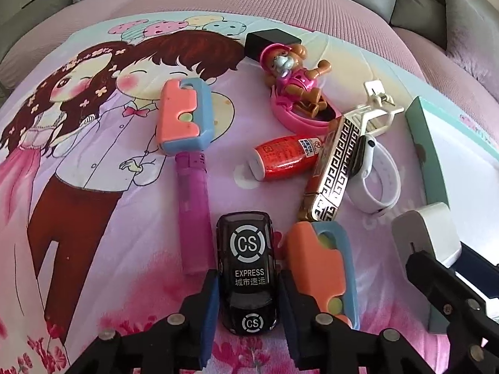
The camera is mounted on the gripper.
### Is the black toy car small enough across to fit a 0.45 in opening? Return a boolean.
False

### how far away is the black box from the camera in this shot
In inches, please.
Depth: 7.1 in.

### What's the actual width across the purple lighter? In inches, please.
I'd say 0.8 in.

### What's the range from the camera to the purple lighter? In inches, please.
5.6 in.

